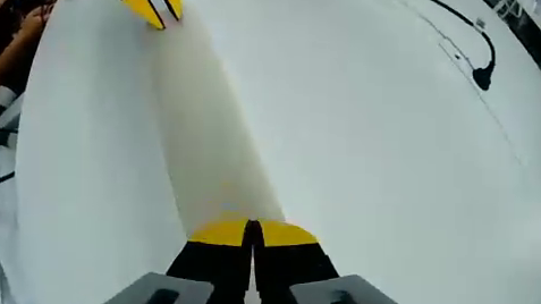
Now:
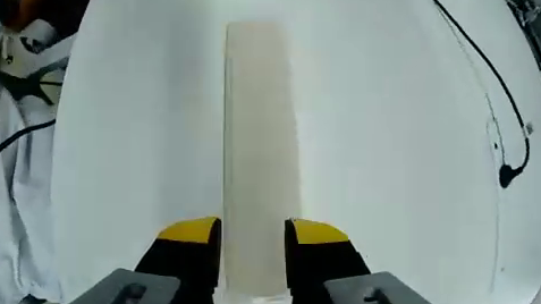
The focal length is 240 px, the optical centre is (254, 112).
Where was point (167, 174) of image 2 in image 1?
[122, 167]
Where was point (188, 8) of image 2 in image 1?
[124, 30]
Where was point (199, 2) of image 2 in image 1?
[132, 24]
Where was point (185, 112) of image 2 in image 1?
[131, 108]
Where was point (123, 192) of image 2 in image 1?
[83, 199]
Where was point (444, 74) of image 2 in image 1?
[377, 16]
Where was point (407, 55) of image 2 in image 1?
[334, 10]
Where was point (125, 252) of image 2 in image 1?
[95, 266]
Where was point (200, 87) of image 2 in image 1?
[141, 84]
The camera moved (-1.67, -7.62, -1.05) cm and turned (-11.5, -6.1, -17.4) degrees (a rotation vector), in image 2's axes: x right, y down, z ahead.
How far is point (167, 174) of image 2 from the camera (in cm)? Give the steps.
In image 1: (122, 167)
Lens distortion: too large to triangulate
Depth ≈ 19.6 cm
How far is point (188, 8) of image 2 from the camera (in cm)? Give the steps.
In image 1: (124, 30)
Lens distortion: too large to triangulate
Depth ≈ 26.2 cm
